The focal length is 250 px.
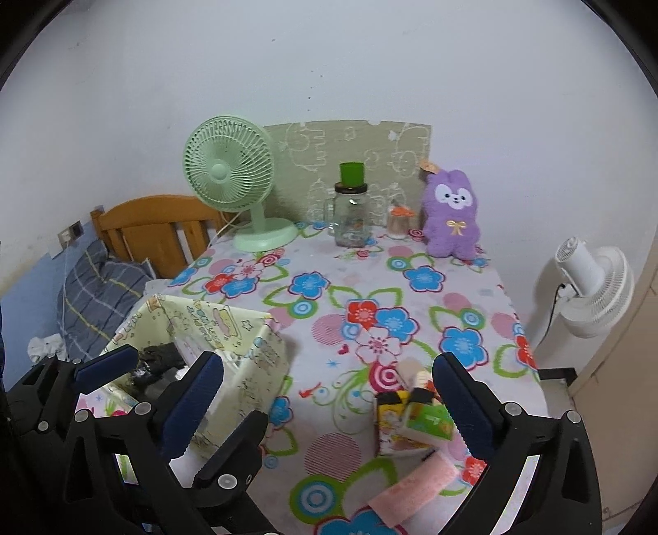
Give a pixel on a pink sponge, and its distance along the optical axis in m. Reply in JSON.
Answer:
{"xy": [415, 486], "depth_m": 0.175}

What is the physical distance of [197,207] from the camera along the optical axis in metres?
0.731

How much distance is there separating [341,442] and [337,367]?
104 millimetres

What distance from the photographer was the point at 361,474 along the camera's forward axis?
7.94 inches

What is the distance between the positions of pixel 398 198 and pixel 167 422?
0.668m

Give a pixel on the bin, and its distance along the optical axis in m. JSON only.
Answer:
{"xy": [230, 350], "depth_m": 0.308}

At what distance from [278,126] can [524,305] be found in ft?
3.194

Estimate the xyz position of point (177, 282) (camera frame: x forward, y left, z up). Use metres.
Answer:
(0.505, 0.339, -0.001)

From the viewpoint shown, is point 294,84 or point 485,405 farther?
point 294,84

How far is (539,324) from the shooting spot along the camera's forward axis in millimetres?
716

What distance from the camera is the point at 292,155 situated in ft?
2.030

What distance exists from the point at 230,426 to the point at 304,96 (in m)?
0.680

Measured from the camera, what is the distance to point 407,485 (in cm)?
17.8

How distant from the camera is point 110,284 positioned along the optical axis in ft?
2.528

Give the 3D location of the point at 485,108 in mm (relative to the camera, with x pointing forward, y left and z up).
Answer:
(420, -389, 426)

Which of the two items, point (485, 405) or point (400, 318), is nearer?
point (485, 405)

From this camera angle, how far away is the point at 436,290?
43.4cm

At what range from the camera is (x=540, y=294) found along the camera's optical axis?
0.654 meters
